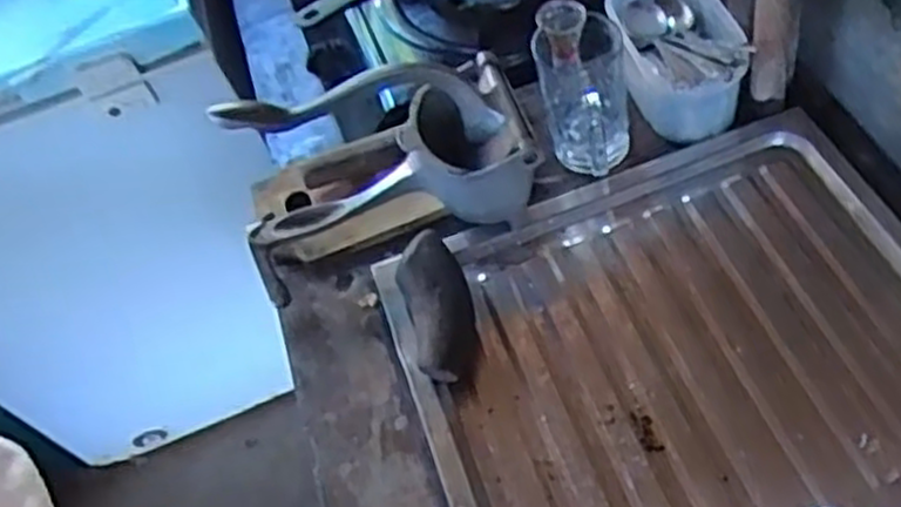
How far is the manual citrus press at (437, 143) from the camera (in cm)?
66.9
